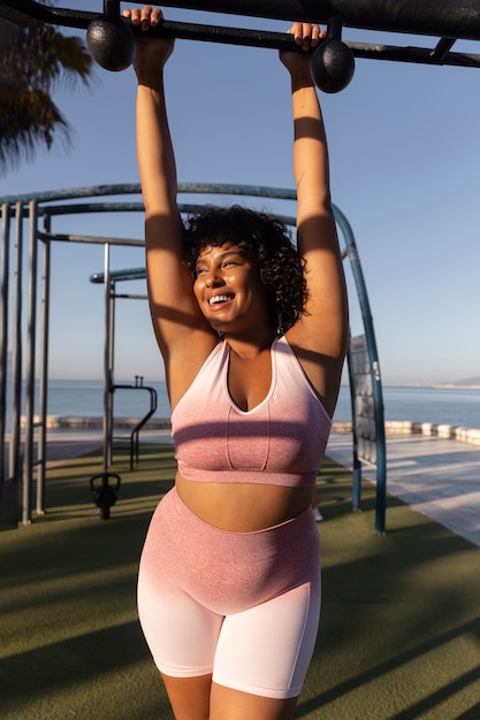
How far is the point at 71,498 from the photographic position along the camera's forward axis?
545 cm

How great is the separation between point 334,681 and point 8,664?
1.25 m

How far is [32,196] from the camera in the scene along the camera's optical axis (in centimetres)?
445

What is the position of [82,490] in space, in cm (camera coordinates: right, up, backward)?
(-150, -124, -584)

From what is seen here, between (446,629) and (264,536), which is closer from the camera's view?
(264,536)

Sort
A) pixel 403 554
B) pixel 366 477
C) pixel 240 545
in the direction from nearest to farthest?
1. pixel 240 545
2. pixel 403 554
3. pixel 366 477

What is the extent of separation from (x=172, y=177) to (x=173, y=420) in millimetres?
520

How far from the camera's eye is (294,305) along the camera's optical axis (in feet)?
4.06

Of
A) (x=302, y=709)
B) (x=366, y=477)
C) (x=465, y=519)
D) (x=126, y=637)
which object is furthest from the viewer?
(x=366, y=477)

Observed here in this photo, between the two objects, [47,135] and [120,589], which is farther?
[47,135]

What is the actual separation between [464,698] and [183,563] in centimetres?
162

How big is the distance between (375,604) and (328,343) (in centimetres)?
233

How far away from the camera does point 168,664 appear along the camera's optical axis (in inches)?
43.6

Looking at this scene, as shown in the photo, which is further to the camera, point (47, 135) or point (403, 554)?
point (47, 135)

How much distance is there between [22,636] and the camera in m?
2.64

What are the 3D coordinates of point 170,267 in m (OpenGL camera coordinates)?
(-0.14, 0.18, -1.20)

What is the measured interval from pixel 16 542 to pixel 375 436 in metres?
2.59

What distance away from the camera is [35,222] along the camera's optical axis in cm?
450

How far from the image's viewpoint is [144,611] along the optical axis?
1132 millimetres

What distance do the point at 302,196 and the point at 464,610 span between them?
2507mm

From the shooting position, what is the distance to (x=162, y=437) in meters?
11.4

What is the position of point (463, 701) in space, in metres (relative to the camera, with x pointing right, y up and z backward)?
(0.78, -1.20, -2.15)

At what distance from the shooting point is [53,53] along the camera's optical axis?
26.7ft
